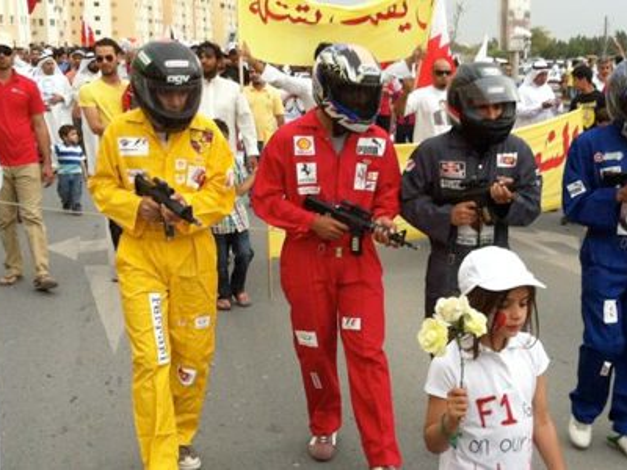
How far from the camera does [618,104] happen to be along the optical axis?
4.36m

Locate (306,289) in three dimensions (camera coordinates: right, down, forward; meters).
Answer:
(-0.03, 0.26, 4.35)

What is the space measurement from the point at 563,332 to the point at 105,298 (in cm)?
392

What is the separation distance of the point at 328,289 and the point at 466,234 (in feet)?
2.39

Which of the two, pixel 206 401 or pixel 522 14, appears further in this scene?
pixel 522 14

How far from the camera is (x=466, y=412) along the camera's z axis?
3.01 meters

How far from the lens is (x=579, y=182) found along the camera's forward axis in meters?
4.51

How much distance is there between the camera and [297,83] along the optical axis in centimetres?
823

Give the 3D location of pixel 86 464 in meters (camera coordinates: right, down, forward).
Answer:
(-1.16, 1.18, 4.62)

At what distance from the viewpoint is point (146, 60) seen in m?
4.30

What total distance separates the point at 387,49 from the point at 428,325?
21.0ft

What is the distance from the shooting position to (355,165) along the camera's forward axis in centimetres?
439

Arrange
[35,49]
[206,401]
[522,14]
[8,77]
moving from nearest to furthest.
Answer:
[206,401], [8,77], [522,14], [35,49]

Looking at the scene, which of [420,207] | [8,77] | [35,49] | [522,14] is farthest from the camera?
[35,49]

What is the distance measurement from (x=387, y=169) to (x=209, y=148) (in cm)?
90

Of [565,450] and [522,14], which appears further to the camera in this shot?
[522,14]

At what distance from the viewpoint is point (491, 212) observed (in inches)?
168

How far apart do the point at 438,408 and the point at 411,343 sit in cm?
345

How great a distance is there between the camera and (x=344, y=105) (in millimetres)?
4248

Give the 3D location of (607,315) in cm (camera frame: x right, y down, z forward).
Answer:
(148, 41, 441)

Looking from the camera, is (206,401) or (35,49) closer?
(206,401)

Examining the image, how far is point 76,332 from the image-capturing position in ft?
22.7

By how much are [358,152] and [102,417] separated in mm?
2232
